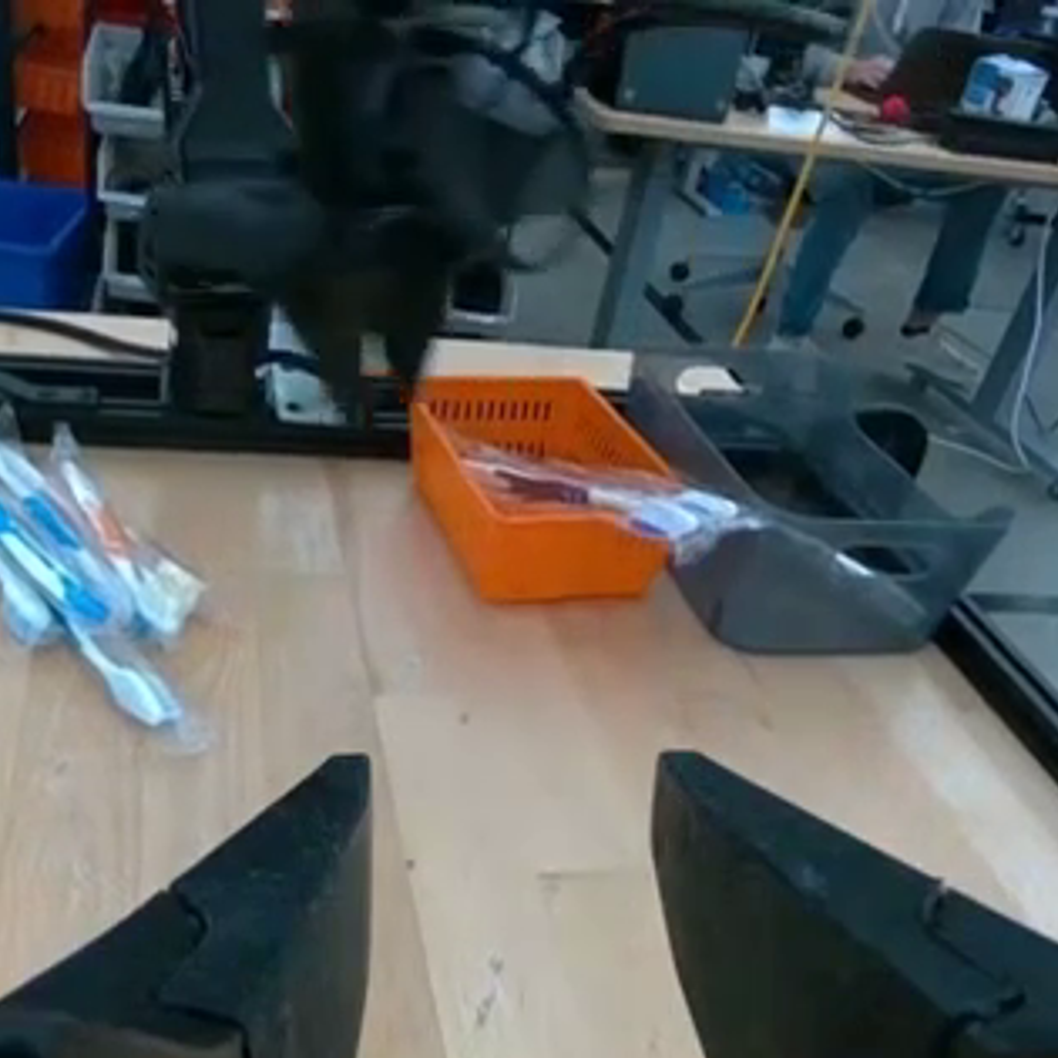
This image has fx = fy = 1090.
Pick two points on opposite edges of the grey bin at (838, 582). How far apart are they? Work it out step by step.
Actual span ≈ 20.4 cm
Edge pixels: (635, 375), (928, 632)
Apparent span = √((928 − 635)² + (632 − 375)²) = 390 px
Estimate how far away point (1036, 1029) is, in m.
0.055
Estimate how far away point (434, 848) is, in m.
0.396
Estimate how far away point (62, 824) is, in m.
0.381
